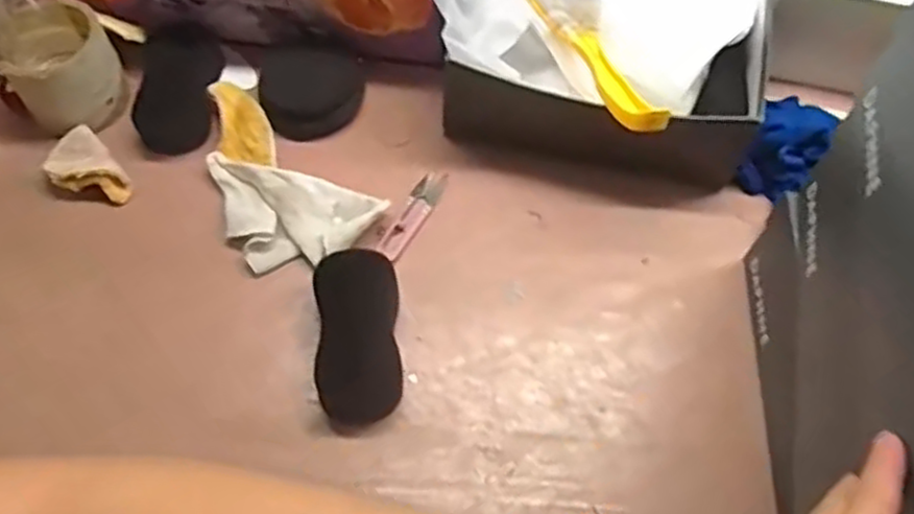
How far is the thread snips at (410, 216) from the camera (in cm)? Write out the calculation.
Edge pixels: (445, 173), (387, 258)
Actual size ≈ 8.8 cm
Size in the image = √((445 - 387)² + (258 - 173)²) = 103 px
Focal length ≈ 770 px
Distance = focal length × actual size / size in the image = 770 × 8.8 / 103 = 65.8 cm
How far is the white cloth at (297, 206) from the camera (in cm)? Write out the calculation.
Edge pixels: (205, 160), (389, 207)
Actual size ≈ 15.7 cm
Size in the image = √((389 - 205)² + (207 - 160)²) = 190 px
Distance = focal length × actual size / size in the image = 770 × 15.7 / 190 = 63.6 cm
